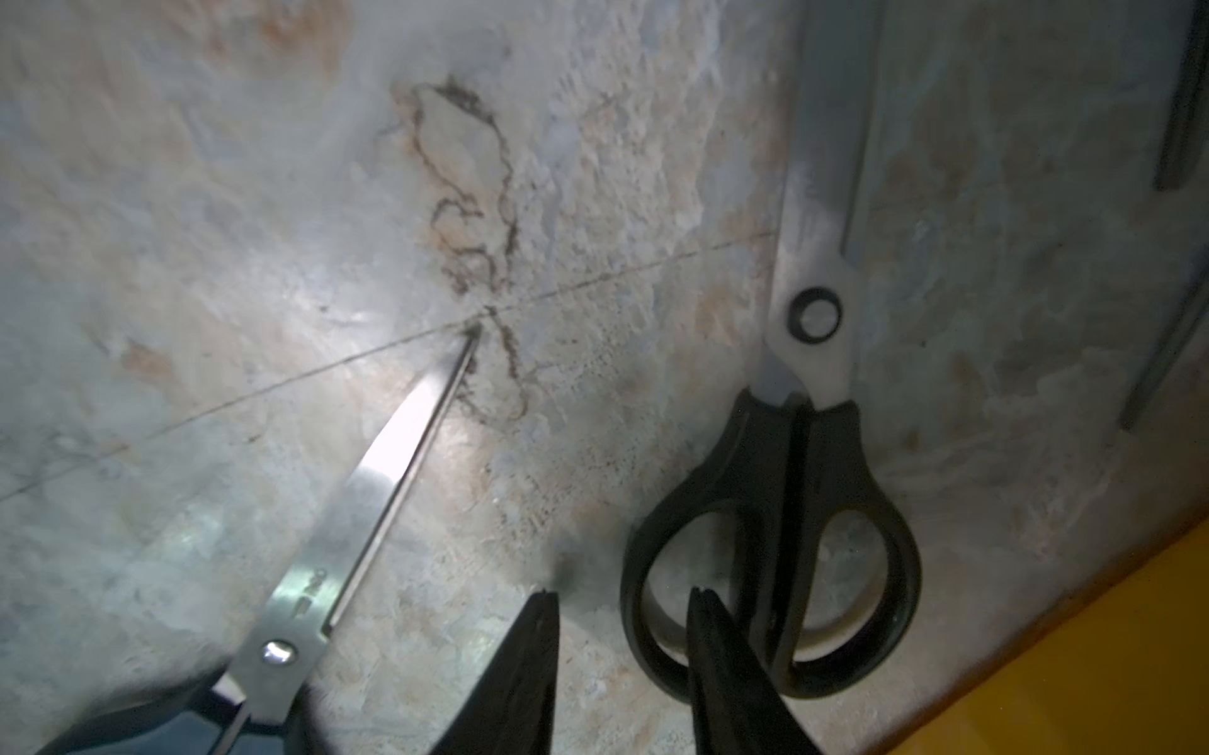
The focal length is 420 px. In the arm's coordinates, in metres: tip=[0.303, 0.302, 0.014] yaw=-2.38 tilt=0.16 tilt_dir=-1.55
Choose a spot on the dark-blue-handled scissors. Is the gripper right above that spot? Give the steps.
Dark-blue-handled scissors: pixel (783, 473)
Where the gripper would land: (615, 597)
Error right in the image ≈ 0.035 m
Error up in the image ≈ 0.030 m
Image right, in the arm's axes = (cos(yaw), sin(yaw)) = (cos(-2.38), sin(-2.38)) = (-0.724, -0.690)
Image up, in the arm's axes = (-sin(yaw), cos(yaw)) = (0.690, -0.724)
Move = error right · image right + error up · image up = 0.035 · (-0.724, -0.690) + 0.030 · (0.690, -0.724) = (-0.005, -0.046) m
New position = tip + move = (0.303, 0.302) + (-0.005, -0.046) = (0.298, 0.256) m
Distance to move = √((-0.005)² + (-0.046)²) = 0.046 m
Lined up (within 0.02 m)? 0.046 ≥ 0.02, so no
